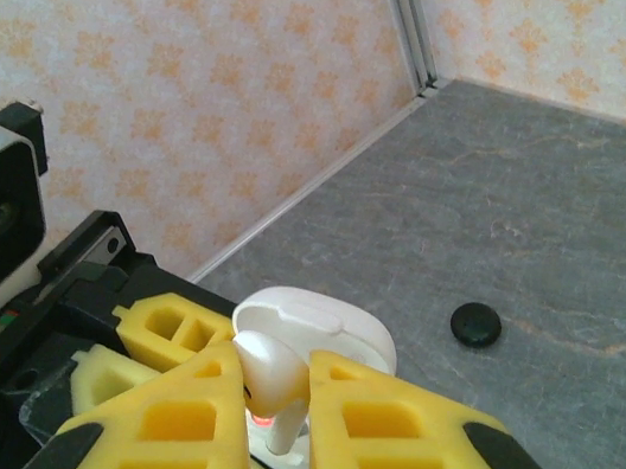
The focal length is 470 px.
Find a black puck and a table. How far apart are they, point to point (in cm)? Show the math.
Black puck: at (477, 326), depth: about 47.6 cm
Table: at (573, 216), depth: about 53.8 cm
Difference across the image: about 17.9 cm
Depth difference = 53.8 - 47.6 = 6.2 cm
Distance = sqrt(difference across the image^2 + depth difference^2) = sqrt(17.9^2 + 6.2^2) = 18.9 cm
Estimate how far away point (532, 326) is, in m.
0.470
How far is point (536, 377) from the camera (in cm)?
43.6
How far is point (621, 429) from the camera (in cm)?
38.3
